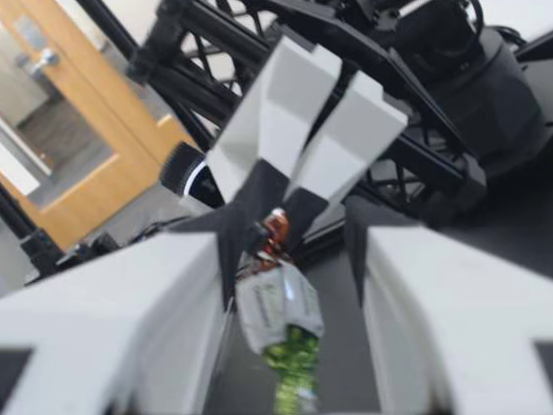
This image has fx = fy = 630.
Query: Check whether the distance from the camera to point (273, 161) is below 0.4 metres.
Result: Yes.
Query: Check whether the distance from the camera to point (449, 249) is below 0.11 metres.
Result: Yes.
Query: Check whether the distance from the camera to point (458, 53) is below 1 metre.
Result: Yes.
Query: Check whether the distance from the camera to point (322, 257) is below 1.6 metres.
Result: Yes.
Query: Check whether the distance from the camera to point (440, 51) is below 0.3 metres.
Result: No.
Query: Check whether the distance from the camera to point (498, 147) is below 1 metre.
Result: Yes.
